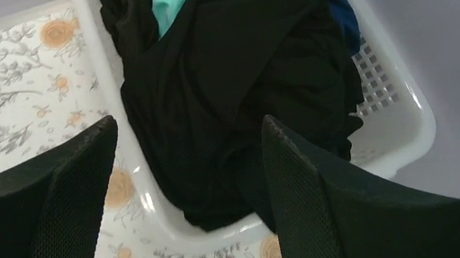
Question: Suppose the picture is rotated 270 degrees clockwise. Is the white basket at column 398, row 133 then in the bottom or top half?
Answer: top

Question: Would a gripper starting at the right edge of the image have more or less risk of hitting the white basket at column 398, row 133 than one at the left edge?
Answer: more

